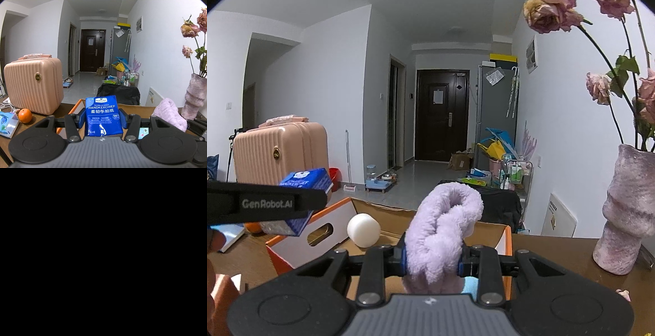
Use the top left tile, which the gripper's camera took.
### Need the farther of pixel (69, 19) and the tissue pack at (102, 116) from the camera.
pixel (69, 19)

### Can you tell how far pixel (28, 36) is from the camera?
205 cm

### I want to know how far pixel (69, 19) is from the tissue pack at (102, 116).
353 cm

### Which is more close to camera, pixel (49, 57) or pixel (83, 95)?
pixel (49, 57)

